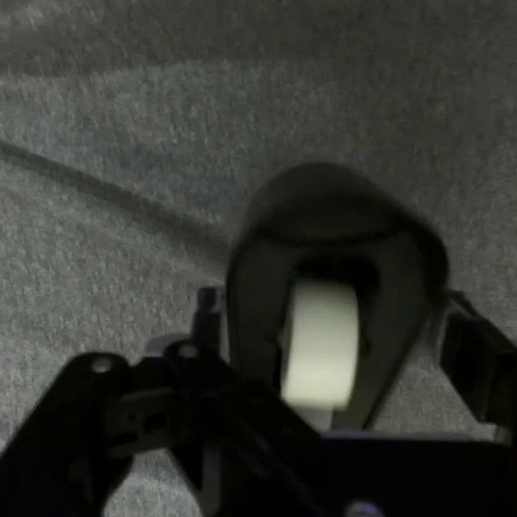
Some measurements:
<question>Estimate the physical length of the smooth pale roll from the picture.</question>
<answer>Around 1.5 inches</answer>
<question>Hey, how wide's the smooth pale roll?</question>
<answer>Around 0.9 inches</answer>
